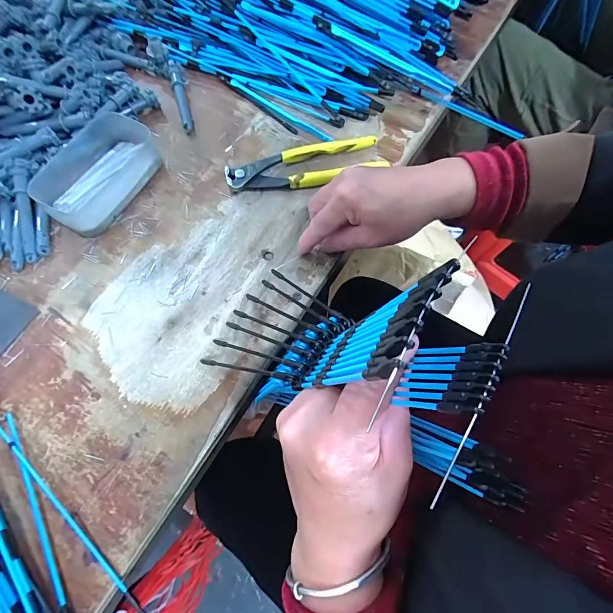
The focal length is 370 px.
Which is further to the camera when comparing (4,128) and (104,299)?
(4,128)

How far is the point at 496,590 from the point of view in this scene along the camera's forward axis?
0.465ft

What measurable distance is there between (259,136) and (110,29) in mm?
243

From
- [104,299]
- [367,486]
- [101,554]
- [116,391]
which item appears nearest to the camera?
[367,486]

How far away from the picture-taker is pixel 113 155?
14.91 inches

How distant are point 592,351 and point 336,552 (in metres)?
0.152

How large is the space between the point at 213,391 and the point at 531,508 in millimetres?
221

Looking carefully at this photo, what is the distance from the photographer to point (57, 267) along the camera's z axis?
0.337 m

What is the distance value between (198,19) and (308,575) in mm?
552

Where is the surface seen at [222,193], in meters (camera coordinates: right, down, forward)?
(-0.086, -0.115, 0.374)

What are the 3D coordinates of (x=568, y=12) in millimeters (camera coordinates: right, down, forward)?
(466, -523, 652)

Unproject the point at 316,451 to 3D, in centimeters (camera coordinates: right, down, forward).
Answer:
(0.4, 6.2, 15.7)

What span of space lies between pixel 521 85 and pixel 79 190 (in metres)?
0.699

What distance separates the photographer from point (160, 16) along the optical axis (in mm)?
453

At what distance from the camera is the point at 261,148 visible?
401mm

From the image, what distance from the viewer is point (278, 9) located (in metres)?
0.394

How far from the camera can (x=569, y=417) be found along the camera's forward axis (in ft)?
0.570

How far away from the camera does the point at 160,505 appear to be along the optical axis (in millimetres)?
263

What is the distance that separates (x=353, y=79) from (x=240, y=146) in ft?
0.505

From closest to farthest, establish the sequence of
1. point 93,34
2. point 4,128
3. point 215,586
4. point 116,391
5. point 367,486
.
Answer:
point 367,486 < point 116,391 < point 4,128 < point 93,34 < point 215,586

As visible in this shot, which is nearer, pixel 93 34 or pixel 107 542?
pixel 107 542

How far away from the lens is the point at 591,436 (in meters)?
0.162

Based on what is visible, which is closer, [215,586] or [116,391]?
[116,391]
